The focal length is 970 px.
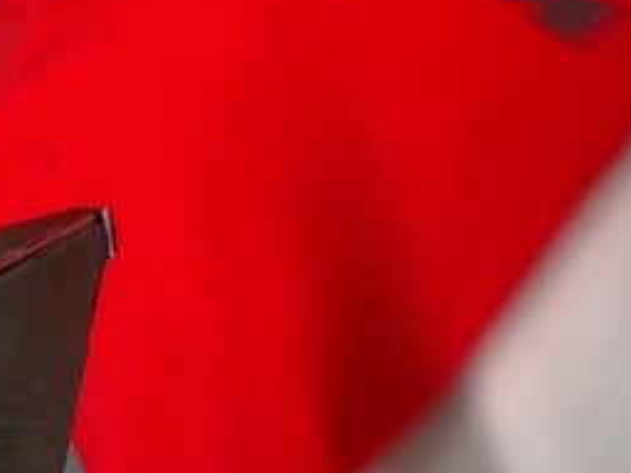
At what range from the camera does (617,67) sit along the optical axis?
0.11 m

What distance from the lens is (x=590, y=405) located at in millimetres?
121

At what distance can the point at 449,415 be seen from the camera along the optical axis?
5.50 inches

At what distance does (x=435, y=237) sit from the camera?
12.8 cm

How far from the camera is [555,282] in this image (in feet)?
0.41

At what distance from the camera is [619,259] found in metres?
0.12

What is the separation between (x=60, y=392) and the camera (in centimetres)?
9.0

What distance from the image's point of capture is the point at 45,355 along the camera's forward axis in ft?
0.28

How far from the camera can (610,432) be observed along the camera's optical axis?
118mm

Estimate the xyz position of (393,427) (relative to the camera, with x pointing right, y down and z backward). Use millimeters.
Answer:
(11, 27, -141)
